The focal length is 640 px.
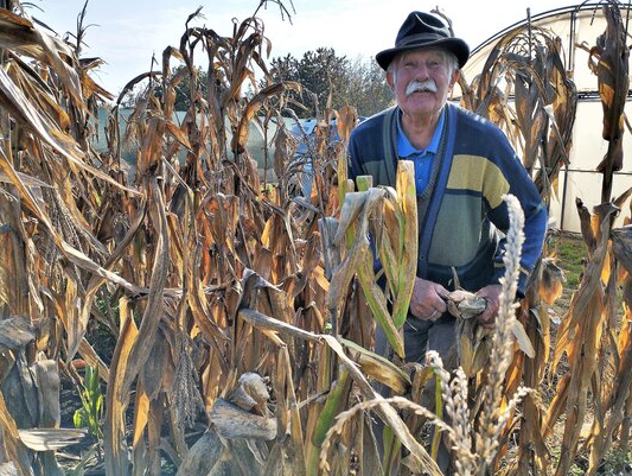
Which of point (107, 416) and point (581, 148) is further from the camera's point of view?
point (581, 148)

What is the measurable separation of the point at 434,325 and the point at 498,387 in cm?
118

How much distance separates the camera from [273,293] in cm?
123

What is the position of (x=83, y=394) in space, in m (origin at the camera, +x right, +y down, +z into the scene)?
(-0.78, 0.53, 2.18)

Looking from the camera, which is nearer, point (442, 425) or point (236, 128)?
point (442, 425)

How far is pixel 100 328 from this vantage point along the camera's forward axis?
288cm

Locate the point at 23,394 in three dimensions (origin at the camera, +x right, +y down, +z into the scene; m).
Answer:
(-0.61, 0.32, 1.34)

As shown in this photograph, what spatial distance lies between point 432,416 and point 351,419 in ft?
2.64

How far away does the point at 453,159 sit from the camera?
5.51 feet

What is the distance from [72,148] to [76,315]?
0.85 metres

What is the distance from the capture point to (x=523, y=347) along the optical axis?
1370 mm

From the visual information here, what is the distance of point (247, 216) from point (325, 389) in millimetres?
1096

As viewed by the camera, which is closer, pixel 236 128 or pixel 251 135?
pixel 236 128

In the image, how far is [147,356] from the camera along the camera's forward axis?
1.21 m

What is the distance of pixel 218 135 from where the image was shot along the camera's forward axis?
78.1 inches

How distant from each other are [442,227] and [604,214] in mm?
395

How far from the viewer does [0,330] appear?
4.12 feet

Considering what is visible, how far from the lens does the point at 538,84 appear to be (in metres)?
1.67

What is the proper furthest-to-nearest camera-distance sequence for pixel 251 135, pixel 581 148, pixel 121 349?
1. pixel 251 135
2. pixel 581 148
3. pixel 121 349

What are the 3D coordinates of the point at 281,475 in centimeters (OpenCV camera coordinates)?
(-6, 42, 114)

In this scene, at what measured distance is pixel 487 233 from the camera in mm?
1821

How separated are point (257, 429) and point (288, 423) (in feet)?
0.32

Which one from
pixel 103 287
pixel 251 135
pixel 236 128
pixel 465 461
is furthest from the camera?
pixel 251 135
